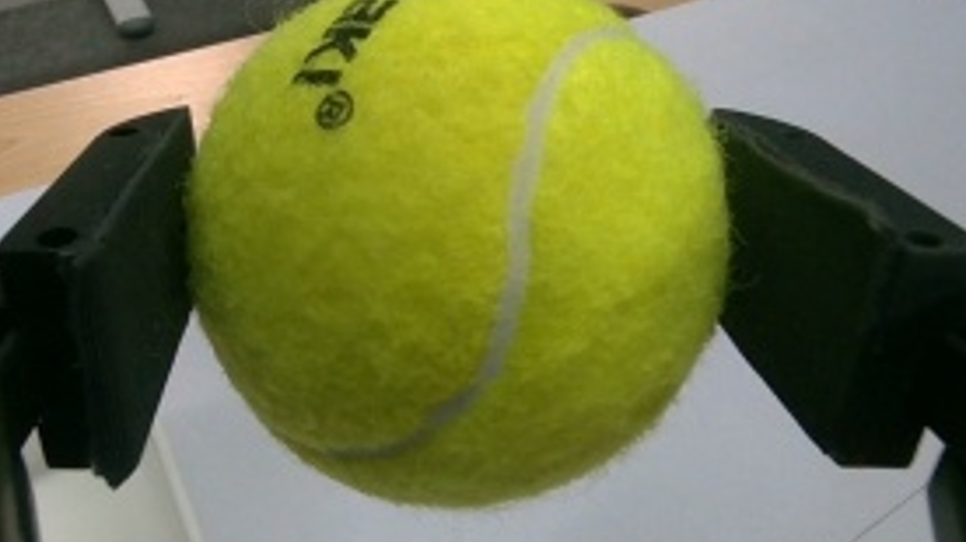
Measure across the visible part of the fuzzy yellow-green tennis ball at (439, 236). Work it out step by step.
Real size ≈ 6.7 cm
Edges: (190, 236), (726, 236)
Size in pixels = 726 - 190 = 536 px
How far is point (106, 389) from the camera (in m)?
0.08
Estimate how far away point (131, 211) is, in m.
0.09
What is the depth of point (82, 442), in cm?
8.2
